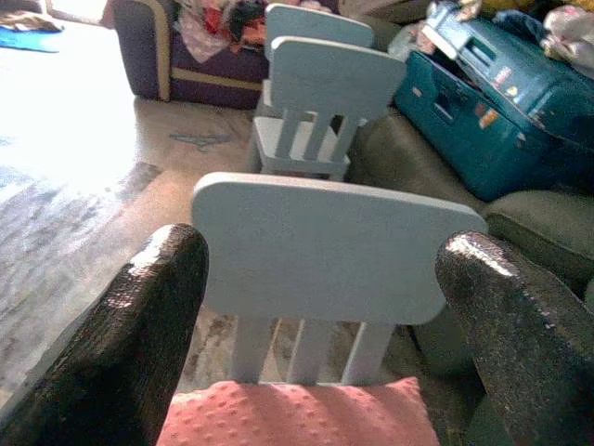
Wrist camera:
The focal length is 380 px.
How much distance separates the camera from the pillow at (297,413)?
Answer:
51.0 cm
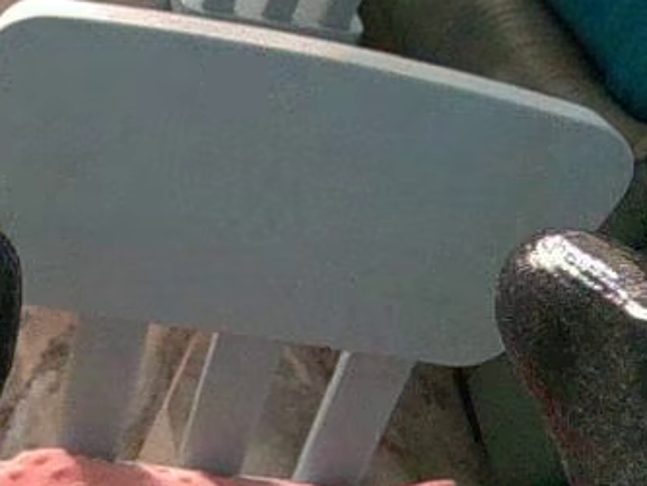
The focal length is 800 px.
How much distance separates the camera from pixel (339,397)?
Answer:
57.6 cm
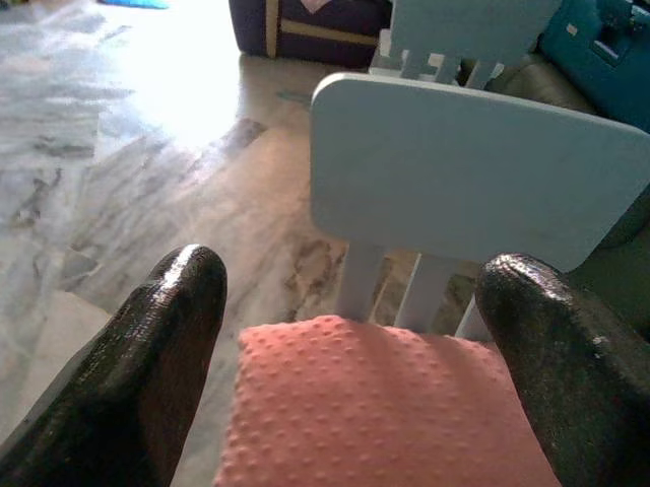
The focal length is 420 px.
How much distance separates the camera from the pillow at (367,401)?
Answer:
45.6 cm
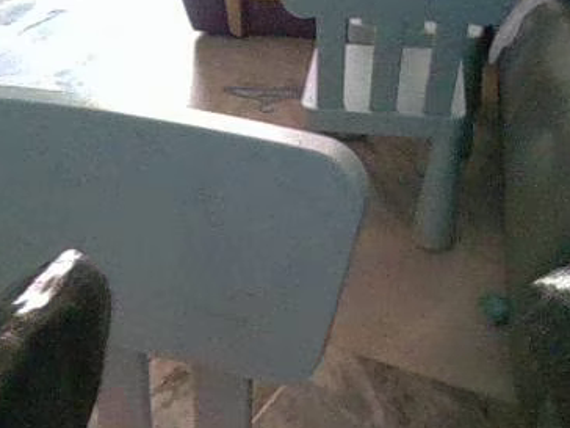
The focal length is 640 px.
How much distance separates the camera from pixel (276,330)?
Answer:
44.9 cm
